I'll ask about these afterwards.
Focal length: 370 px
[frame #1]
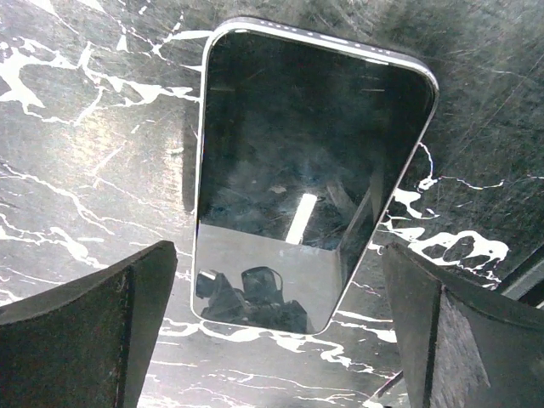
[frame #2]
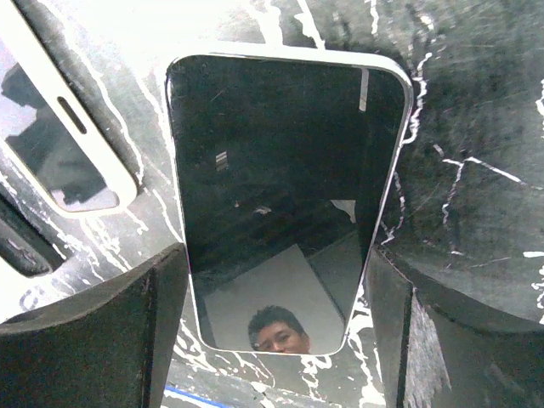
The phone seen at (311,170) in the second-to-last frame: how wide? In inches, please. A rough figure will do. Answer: approx. 3 inches
